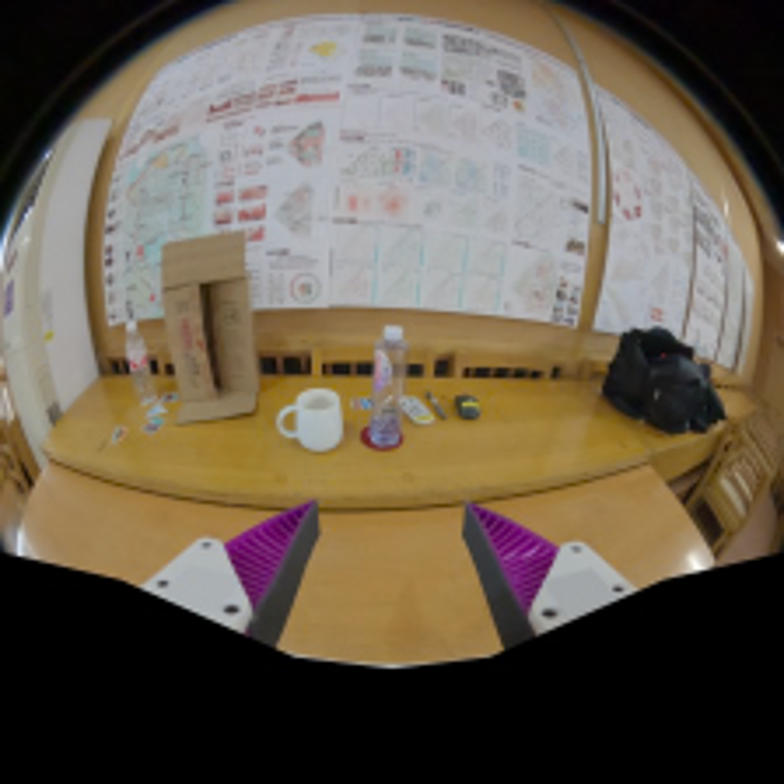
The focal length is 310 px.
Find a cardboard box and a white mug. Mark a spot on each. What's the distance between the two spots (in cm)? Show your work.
Cardboard box: pixel (204, 281), depth ≈ 55.4 cm
White mug: pixel (320, 418), depth ≈ 53.1 cm
Offset across the image ≈ 41.0 cm
Depth offset = 55.4 - 53.1 = 2.3 cm
Total distance = √(offset across the image² + depth offset²) = √(41.0² + 2.3²) = 41.1 cm
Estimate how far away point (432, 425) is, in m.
0.69
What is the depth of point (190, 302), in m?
0.56
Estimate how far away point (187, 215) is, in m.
0.61
